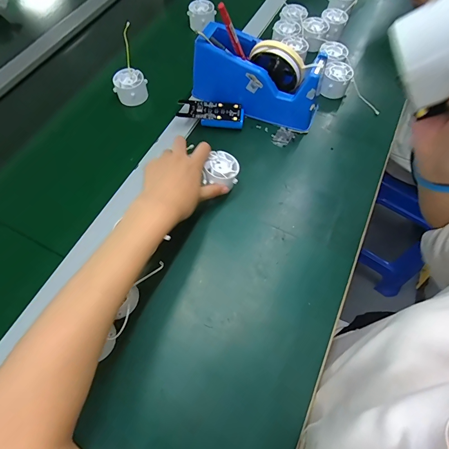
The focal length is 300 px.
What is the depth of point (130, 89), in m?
0.480
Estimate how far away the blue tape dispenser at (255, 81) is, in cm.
45.6
